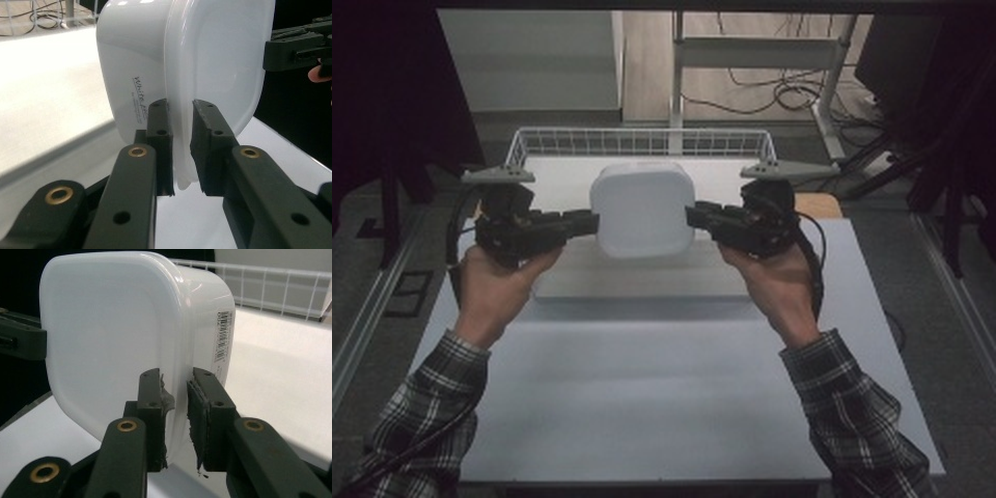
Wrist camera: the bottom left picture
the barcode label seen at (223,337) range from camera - 6 in
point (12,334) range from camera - 7 in
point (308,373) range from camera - 8 in
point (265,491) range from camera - 2 in
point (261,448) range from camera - 2 in
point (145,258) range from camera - 4 in
